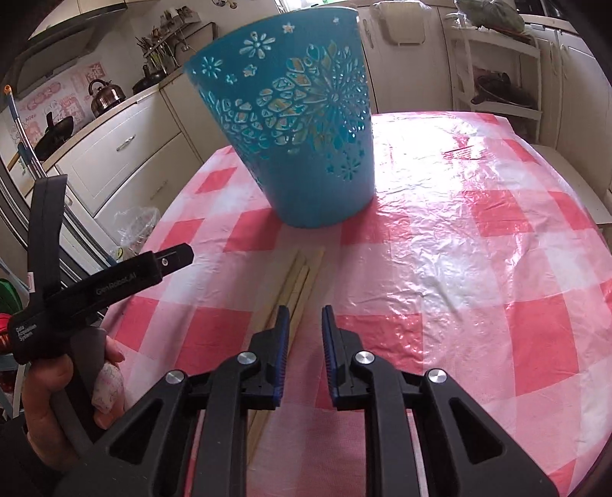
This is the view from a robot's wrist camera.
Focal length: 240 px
- is the camera less than 20 cm away from the spot at (259, 367)
Write 1 for yes and 0 for no.
- 1
- is the camera less than 21 cm away from the spot at (228, 197)
Write 1 for yes and 0 for no.
- 0
- is the camera less than 5 cm away from the spot at (308, 457)
Write 1 for yes and 0 for no.
- 0
- is the camera less than 30 cm away from the spot at (380, 190)
Write 1 for yes and 0 for no.
- 1
